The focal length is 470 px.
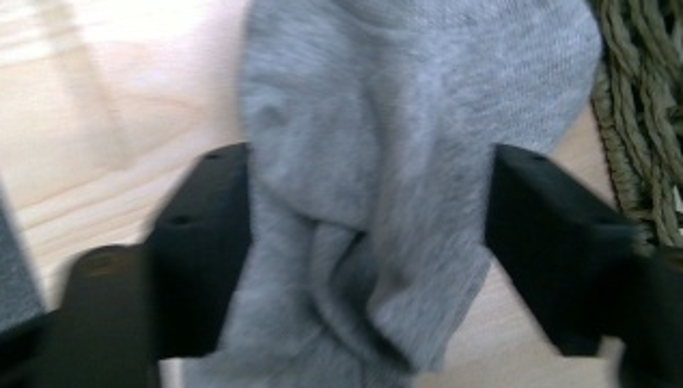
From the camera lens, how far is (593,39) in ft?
0.353

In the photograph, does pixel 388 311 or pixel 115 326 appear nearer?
pixel 115 326

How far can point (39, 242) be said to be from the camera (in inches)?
5.16

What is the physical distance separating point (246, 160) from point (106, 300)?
4.3 cm

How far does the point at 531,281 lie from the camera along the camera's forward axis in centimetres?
8.5

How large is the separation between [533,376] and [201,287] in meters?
0.123

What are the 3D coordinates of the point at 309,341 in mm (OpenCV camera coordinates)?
(-9, 41, 132)

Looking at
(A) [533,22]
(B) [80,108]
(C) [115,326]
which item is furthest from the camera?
(B) [80,108]

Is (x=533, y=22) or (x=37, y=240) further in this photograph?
(x=37, y=240)

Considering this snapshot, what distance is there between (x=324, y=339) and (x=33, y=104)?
0.103 meters

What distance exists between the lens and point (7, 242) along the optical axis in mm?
725

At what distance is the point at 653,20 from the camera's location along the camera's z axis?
0.365 feet

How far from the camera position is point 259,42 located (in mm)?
111

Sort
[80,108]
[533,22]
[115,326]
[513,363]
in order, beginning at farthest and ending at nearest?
[513,363] → [80,108] → [533,22] → [115,326]

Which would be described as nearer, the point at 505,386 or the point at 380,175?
the point at 380,175

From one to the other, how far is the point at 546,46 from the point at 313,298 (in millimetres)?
84

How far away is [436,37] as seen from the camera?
0.380 feet

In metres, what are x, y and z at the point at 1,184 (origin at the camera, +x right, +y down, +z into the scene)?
(-0.094, -0.003, 0.128)

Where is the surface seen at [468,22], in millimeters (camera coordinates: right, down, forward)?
(32, -43, 116)

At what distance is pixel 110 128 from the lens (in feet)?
0.423

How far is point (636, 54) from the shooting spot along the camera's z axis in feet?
0.396

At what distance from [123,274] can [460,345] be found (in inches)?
4.39

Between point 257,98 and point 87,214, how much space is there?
61 mm
